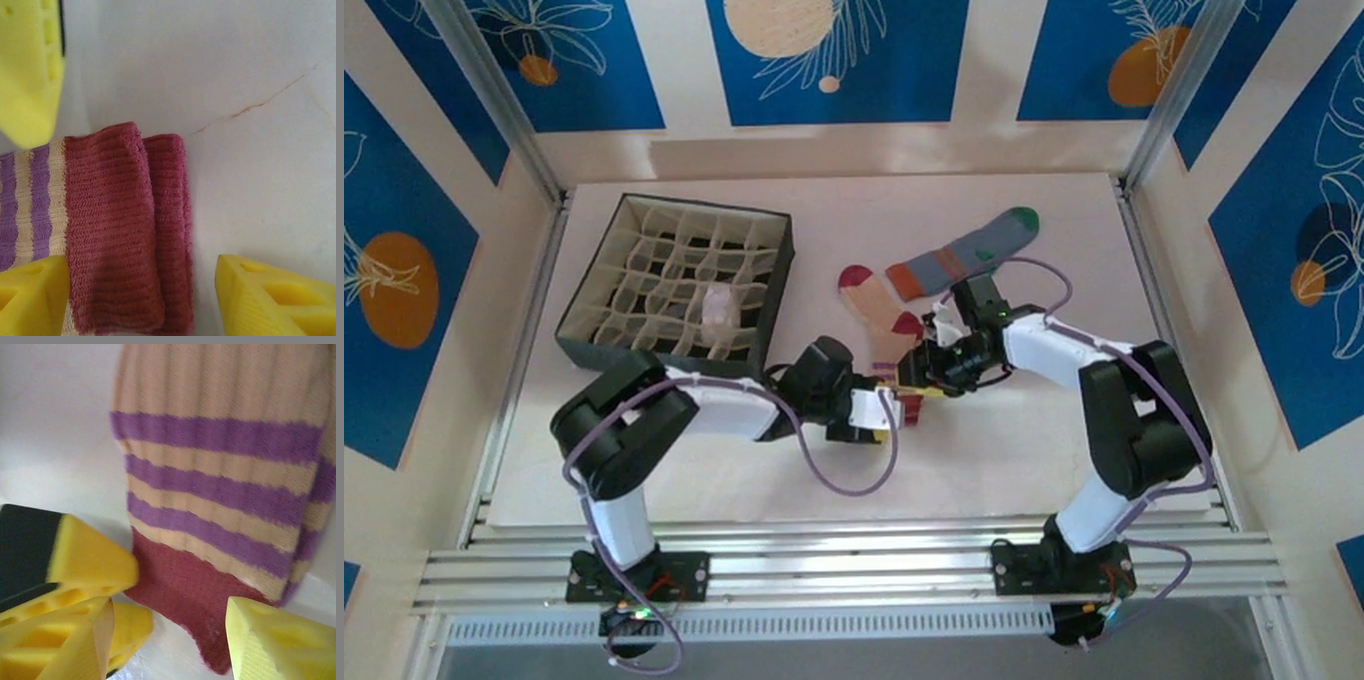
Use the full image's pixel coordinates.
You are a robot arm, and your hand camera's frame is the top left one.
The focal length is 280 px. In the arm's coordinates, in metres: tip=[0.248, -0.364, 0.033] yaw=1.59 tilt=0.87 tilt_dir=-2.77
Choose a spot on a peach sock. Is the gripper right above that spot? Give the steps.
Peach sock: pixel (18, 210)
Where the gripper would land: (142, 270)
Gap right in the picture ≈ -0.064 m
Gap up in the picture ≈ 0.026 m
Picture right, in the arm's axes = (cos(yaw), sin(yaw)) = (cos(1.59), sin(1.59)) = (-0.019, 1.000)
Picture up, in the arm's axes = (-sin(yaw), cos(yaw)) = (-1.000, -0.019)
Move = gap right * picture right + gap up * picture up = -0.064 * (-0.019, 1.000) + 0.026 * (-1.000, -0.019) = (-0.025, -0.064) m
Goal = tip + move = (0.248, -0.364) + (-0.025, -0.064) = (0.223, -0.428) m
Distance to move = sqrt((-0.025)^2 + (-0.064)^2) = 0.069 m
Lined up (within 0.02 m)? 0.069 >= 0.02, so no
